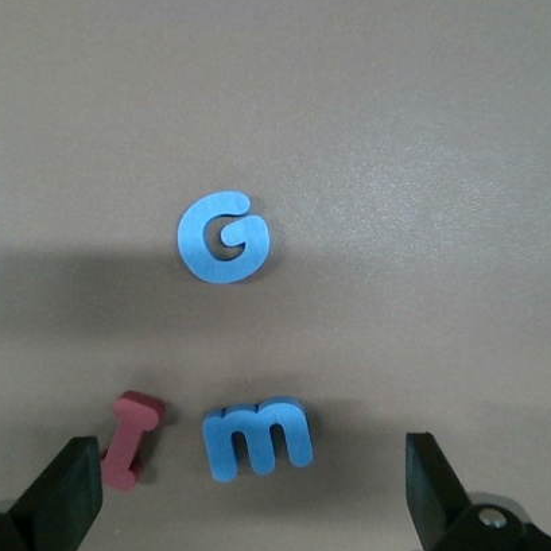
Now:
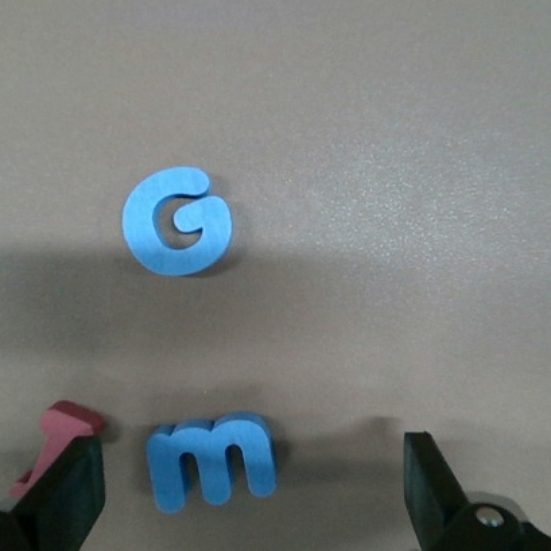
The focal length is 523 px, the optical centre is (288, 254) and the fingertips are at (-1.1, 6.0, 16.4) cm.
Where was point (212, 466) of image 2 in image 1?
[258, 442]
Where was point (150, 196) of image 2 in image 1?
[200, 216]
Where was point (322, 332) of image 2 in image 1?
[348, 327]
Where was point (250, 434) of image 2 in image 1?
[289, 415]
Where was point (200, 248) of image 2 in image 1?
[243, 259]
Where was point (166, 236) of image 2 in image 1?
[214, 250]
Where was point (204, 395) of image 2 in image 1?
[249, 382]
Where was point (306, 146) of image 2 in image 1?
[330, 169]
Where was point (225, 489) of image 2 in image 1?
[270, 461]
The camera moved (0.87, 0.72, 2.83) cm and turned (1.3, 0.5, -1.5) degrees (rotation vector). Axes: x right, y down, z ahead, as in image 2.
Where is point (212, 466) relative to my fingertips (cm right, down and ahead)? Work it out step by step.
Same point in image 1: (258, 442)
Lens distortion: small
Without the rotation = (258, 442) rotated by (-1.3, -0.5, 1.5) degrees = (248, 455)
Shift in x = 248 - 212 = 36 px
Pixels from centre = 248 - 288 = -40 px
Depth = (focal length * move right - pixels from centre * move ahead) / shift = (523 * 0.87 - (-40) * 2.83) / 36 = (455.01 - (-113.2)) / 36 = 568.21 / 36 = 15.8 cm
Right of the camera = (x - centre x) * depth / focal length = (212 - 288) * 15.8 / 523 = -2.3 cm
Down from the camera = (y - centre y) * depth / focal length = (466 - 254) * 15.8 / 523 = 6.4 cm
From the fingertips = (right, down, depth) - fingertips = (-2.3, 6.4, 15.8) - (-1.1, 6.0, 16.4) = (-1.2, 0.4, -0.6) cm
Between the fingers? yes
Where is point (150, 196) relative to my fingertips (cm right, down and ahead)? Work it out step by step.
Same point in image 1: (200, 216)
Lens distortion: small
Without the rotation = (200, 216) rotated by (-1.3, -0.5, 1.5) degrees = (196, 226)
Shift in x = 196 - 150 = 46 px
Pixels from centre = 196 - 288 = -92 px
Depth = (focal length * move right - pixels from centre * move ahead) / shift = (523 * 0.87 - (-92) * 2.83) / 46 = (455.01 - (-260.36)) / 46 = 715.37 / 46 = 15.6 cm
Right of the camera = (x - centre x) * depth / focal length = (150 - 288) * 15.6 / 523 = -4.1 cm
Down from the camera = (y - centre y) * depth / focal length = (196 - 254) * 15.6 / 523 = -1.7 cm
From the fingertips = (right, down, depth) - fingertips = (-4.1, -1.7, 15.6) - (-1.1, 6.0, 16.4) = (-3.0, -7.7, -0.8) cm
Between the fingers? no
